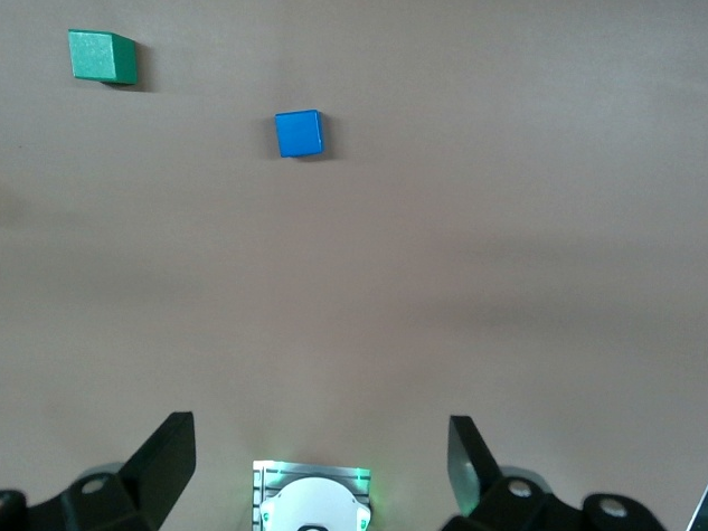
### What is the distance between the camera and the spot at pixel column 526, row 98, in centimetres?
Somewhere near 53.9 cm.

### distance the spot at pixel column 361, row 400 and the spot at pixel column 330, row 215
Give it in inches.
Roughly 11.7 in.

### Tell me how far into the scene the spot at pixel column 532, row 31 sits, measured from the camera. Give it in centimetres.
Close to 51.7 cm.

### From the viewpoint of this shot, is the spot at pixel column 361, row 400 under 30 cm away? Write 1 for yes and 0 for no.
0

